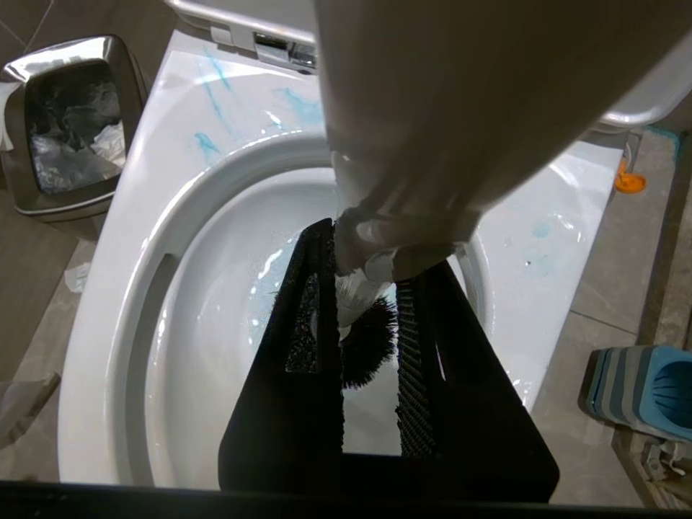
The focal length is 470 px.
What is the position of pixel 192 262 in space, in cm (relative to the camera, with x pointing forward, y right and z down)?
(45.1, -15.1, 0.3)

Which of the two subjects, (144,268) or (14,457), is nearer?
(144,268)

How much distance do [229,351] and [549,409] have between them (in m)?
0.53

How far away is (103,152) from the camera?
642 mm

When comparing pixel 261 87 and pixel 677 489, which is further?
pixel 677 489

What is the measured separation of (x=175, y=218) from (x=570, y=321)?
0.65 metres

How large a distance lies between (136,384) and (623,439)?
0.71m

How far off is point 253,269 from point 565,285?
1.009ft

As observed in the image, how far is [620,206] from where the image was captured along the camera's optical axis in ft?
2.72

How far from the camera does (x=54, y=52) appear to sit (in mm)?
566

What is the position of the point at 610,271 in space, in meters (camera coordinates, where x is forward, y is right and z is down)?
(0.799, 0.438, 0.020)

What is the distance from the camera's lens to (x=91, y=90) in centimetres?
61.7

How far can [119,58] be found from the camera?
56.0 cm

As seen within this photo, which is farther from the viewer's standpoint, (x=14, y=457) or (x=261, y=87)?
(x=14, y=457)

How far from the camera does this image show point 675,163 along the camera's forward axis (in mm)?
840

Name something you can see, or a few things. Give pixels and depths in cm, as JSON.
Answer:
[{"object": "blue-and-grey brush holder", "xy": [671, 392], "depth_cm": 61.0}]

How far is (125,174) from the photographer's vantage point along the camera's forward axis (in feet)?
1.30

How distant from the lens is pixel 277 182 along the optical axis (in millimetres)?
461
